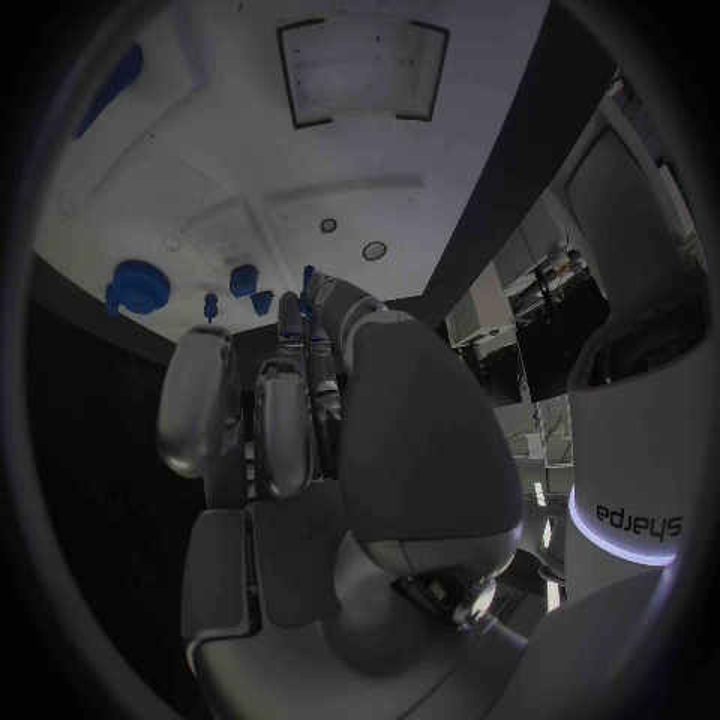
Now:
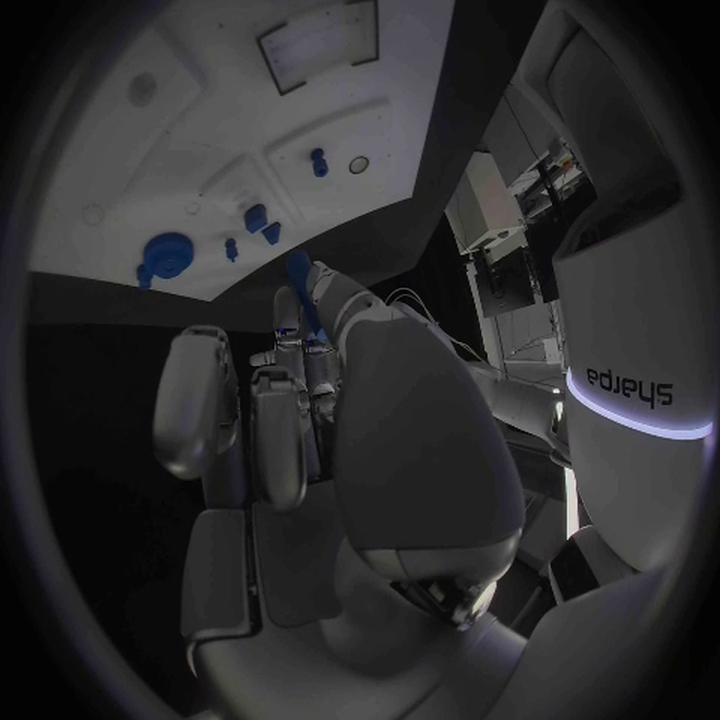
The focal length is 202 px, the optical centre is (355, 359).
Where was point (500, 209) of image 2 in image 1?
[493, 308]
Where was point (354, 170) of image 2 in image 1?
[368, 255]
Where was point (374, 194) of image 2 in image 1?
[383, 285]
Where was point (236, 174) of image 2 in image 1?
[226, 221]
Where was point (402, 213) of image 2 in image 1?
[407, 310]
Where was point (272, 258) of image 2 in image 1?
[257, 326]
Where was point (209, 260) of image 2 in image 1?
[184, 310]
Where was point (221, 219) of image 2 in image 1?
[203, 268]
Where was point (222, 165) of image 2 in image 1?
[212, 204]
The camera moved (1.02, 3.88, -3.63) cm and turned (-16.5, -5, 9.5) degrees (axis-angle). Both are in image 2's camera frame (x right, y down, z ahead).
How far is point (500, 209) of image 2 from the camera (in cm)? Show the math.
In image 1: (493, 308)
Lens distortion: too large to triangulate
Depth ≈ 106.1 cm
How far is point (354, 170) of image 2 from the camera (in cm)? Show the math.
In image 1: (368, 255)
Lens distortion: too large to triangulate
Depth ≈ 18.4 cm
